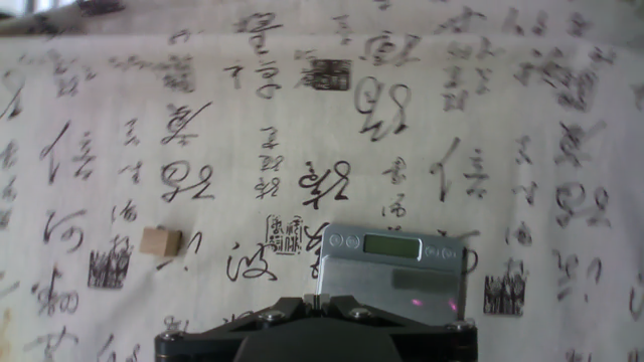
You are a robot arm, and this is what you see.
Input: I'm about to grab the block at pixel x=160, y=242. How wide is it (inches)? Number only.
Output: 0.8
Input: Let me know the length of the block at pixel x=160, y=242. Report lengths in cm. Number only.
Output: 2.8
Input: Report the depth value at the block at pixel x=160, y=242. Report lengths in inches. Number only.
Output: 13.1
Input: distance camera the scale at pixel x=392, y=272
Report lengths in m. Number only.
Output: 0.334
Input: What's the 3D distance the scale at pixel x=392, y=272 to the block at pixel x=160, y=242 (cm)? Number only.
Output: 17.1
